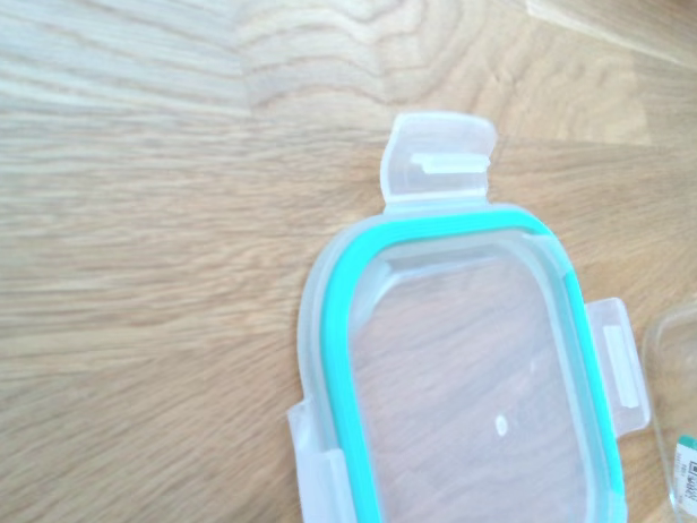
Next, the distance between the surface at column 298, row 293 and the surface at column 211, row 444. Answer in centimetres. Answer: 4.1cm
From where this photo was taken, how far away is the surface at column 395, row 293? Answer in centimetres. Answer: 18.5cm
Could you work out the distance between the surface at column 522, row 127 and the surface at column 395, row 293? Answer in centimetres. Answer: 10.4cm
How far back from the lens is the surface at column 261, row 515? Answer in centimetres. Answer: 14.3cm
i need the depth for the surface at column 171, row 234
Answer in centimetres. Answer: 14.1cm
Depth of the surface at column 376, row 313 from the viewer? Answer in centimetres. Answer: 17.9cm
